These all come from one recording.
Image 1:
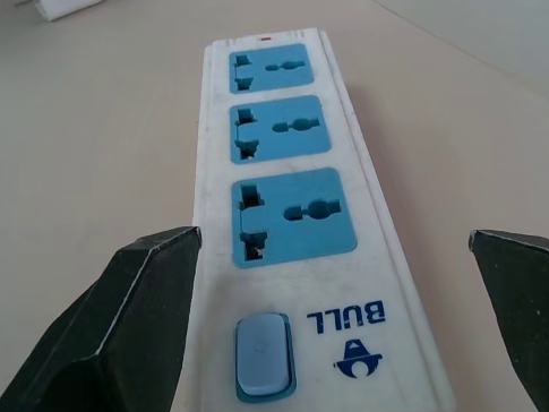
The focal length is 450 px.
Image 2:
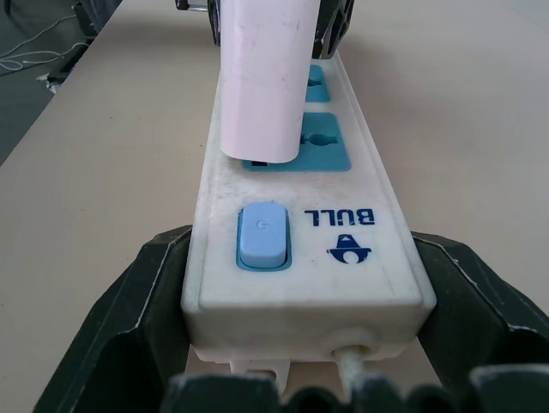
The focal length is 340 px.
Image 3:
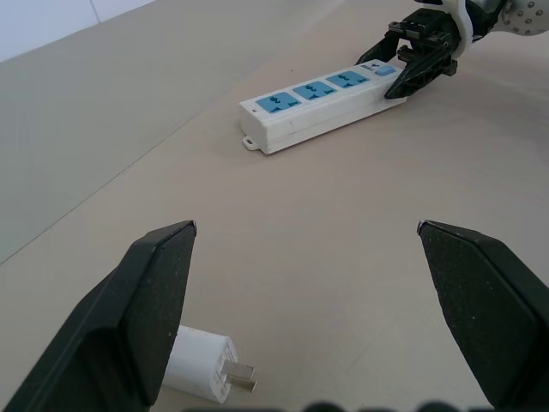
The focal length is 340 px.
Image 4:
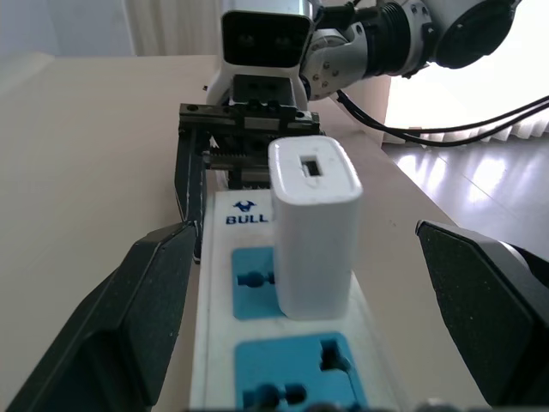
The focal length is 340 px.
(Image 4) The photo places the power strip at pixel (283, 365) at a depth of 9.2 cm.
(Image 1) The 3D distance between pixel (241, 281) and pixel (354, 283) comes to 2.8 cm.
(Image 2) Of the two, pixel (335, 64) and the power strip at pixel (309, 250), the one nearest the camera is the power strip at pixel (309, 250).
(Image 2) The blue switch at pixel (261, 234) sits 8.0 cm from the camera.
